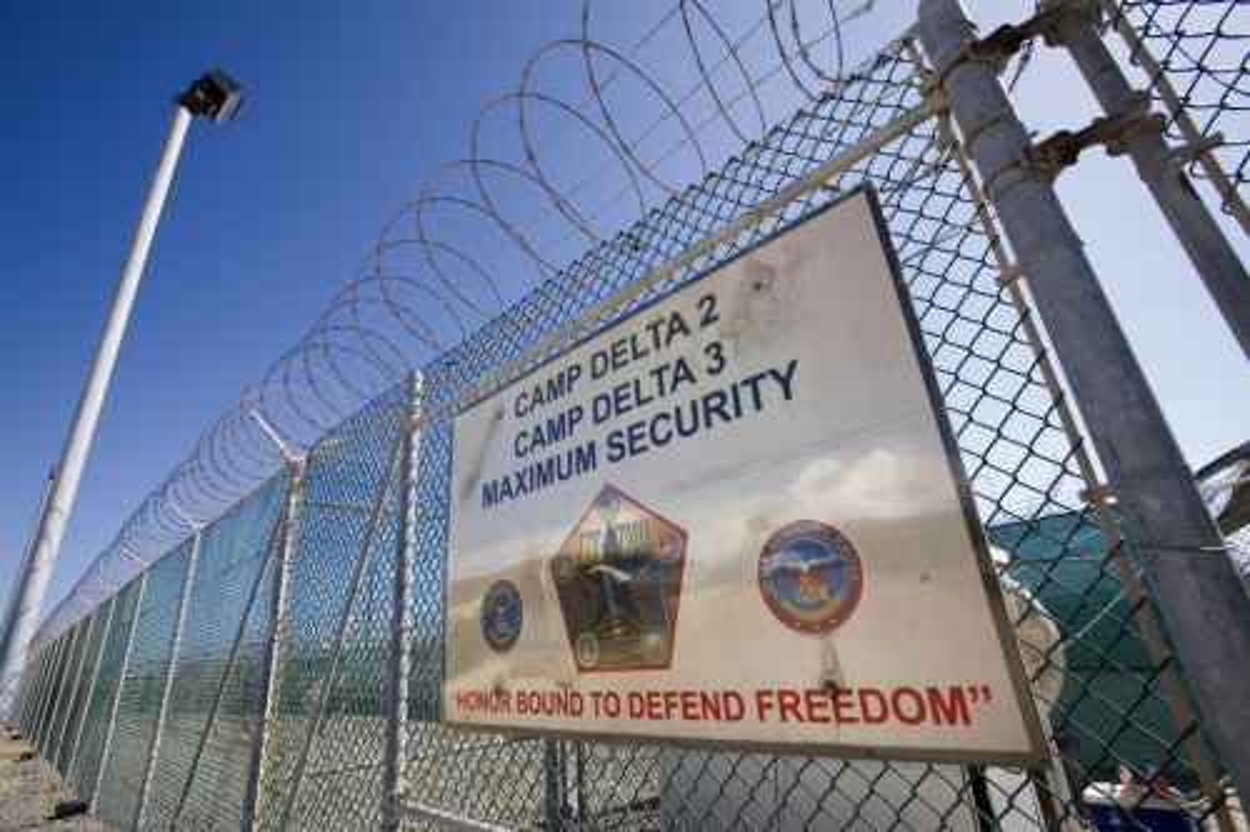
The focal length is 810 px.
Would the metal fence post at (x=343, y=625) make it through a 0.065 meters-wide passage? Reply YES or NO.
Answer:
YES
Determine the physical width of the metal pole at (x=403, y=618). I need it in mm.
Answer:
about 66 millimeters
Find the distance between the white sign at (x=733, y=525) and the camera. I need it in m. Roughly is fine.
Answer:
about 2.20 meters
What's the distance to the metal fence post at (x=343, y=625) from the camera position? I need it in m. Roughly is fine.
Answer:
about 4.03 meters
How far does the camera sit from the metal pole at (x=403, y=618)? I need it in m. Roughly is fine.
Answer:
about 3.60 meters
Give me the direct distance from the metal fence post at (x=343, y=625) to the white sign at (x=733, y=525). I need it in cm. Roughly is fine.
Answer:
about 261 centimeters
